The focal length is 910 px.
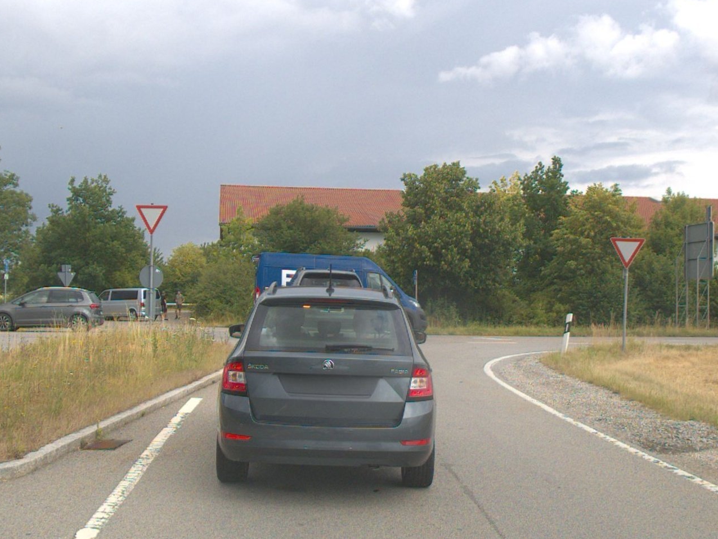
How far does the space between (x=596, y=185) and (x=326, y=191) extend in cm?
2875

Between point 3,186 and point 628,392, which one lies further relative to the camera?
point 3,186

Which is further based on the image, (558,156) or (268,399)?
(558,156)

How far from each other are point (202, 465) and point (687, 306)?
3917 centimetres

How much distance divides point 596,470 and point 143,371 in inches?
261

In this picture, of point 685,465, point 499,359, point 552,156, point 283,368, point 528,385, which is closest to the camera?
point 283,368

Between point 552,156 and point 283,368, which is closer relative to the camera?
point 283,368

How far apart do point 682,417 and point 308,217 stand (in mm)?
41733

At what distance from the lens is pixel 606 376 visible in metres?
15.9

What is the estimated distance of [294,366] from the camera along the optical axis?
6.07m

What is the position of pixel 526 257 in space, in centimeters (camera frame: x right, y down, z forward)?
(1032, -70, 5630)

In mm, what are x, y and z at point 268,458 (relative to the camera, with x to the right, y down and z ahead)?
(-612, 1209, 6083)

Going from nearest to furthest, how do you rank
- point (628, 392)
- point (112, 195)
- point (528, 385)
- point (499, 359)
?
point (628, 392) → point (528, 385) → point (499, 359) → point (112, 195)

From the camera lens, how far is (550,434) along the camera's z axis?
31.9 feet

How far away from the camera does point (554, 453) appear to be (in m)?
8.62

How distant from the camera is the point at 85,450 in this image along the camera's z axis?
7.80 metres

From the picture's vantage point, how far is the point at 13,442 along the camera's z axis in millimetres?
7237

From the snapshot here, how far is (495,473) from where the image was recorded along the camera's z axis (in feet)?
24.5

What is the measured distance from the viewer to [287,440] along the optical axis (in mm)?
5994

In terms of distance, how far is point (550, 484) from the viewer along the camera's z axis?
7.19m

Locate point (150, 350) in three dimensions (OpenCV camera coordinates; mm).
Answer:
(-3669, 1357, 15855)

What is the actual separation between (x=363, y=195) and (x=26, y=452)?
6688 centimetres

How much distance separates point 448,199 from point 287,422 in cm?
4226
